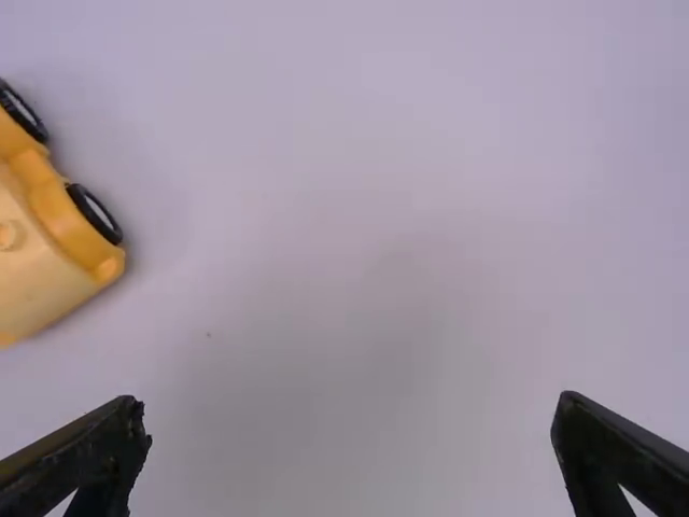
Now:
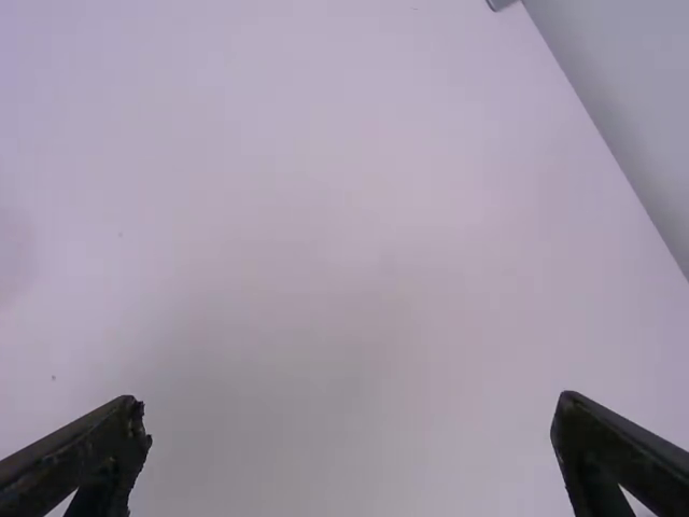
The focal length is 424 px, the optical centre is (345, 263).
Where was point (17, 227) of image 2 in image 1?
[168, 190]
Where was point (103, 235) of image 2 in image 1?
[244, 195]
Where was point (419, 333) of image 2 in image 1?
[564, 293]
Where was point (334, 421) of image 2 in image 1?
[475, 385]
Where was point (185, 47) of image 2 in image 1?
out of view
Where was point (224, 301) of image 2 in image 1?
[362, 259]
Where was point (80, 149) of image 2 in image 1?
[218, 109]
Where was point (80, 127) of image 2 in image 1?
[216, 87]
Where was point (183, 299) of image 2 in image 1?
[322, 259]
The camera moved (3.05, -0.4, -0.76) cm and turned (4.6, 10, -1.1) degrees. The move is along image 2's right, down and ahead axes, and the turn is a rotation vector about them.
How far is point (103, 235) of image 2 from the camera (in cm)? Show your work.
Same point in image 1: (244, 195)
Lens distortion: small
Corrected for the turn = (244, 195) rotated by (-4.6, -10, 1.1) degrees = (164, 224)
Disparity in x = 164 - 103 = 61 px
Pixels from centre = 164 - 345 = -181 px
Depth = (focal length * move right - pixels from centre * move ahead) / disparity = (424 * 3.05 - (-181) * (-0.76)) / 61 = (1293.2 - 137.56) / 61 = 1155.64 / 61 = 18.9 cm
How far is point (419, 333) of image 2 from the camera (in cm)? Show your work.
Same point in image 1: (564, 293)
Lens distortion: small
Corrected for the turn = (564, 293) rotated by (-4.6, -10, 1.1) degrees = (478, 328)
Disparity in x = 478 - 419 = 59 px
Pixels from centre = 478 - 345 = 133 px
Depth = (focal length * move right - pixels from centre * move ahead) / disparity = (424 * 3.05 - 133 * (-0.76)) / 59 = (1293.2 - (-101.08)) / 59 = 1394.28 / 59 = 23.6 cm
